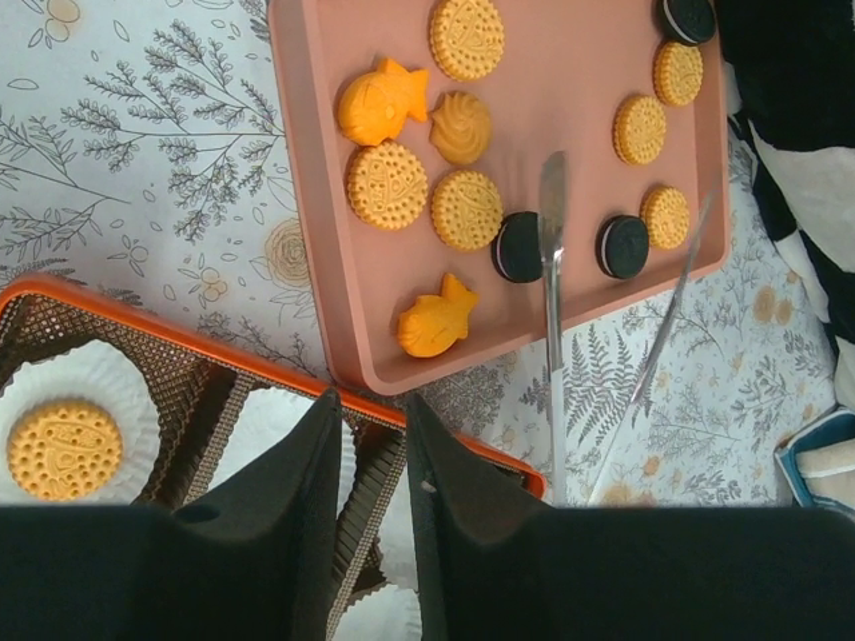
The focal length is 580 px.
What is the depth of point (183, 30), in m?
0.28
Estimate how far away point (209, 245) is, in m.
0.30
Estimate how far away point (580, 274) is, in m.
0.41
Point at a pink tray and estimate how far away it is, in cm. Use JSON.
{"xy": [583, 43], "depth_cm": 38.4}
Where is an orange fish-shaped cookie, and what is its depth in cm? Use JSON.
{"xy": [386, 94], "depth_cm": 30.4}
